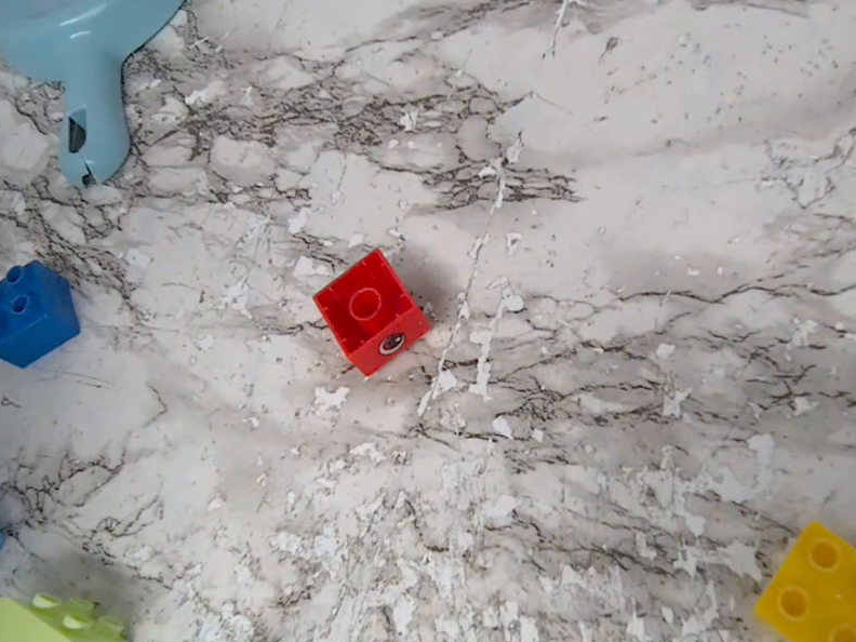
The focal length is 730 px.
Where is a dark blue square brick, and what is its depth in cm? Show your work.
Location: (27, 306)
Endpoints: (3, 276), (49, 351)
Apparent size = sqrt((49 - 3)^2 + (351 - 276)^2) = 88 px
True size: about 3.7 cm
Depth = focal length * true size / apparent size = 730 * 3.7 / 88 = 30.7 cm
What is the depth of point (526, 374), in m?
0.276
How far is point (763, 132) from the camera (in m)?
0.289
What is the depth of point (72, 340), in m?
0.332
